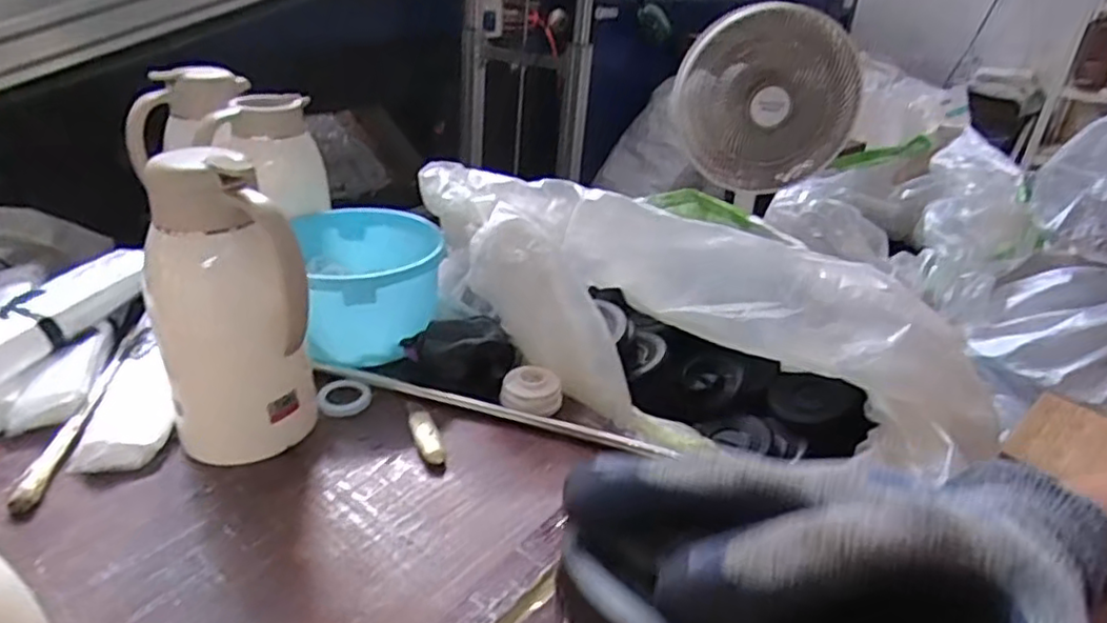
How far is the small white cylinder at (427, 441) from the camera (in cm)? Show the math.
Endpoints: (417, 409), (437, 466)
Real size: about 6.1 cm
Apparent size = sqrt((437 - 417)^2 + (466 - 409)^2) = 60 px
Focal length: about 680 px
Distance = focal length * real size / apparent size = 680 * 6.1 / 60 = 69.1 cm
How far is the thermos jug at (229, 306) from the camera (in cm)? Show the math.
Endpoints: (215, 147), (239, 465)
Real size: about 28.9 cm
Apparent size = sqrt((239 - 215)^2 + (465 - 147)^2) = 319 px
Distance = focal length * real size / apparent size = 680 * 28.9 / 319 = 61.6 cm
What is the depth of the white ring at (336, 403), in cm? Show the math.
Endpoints: (317, 398), (372, 398)
Real size: about 6.0 cm
Apparent size = 372 - 317 = 55 px
Distance = focal length * real size / apparent size = 680 * 6.0 / 55 = 74.2 cm
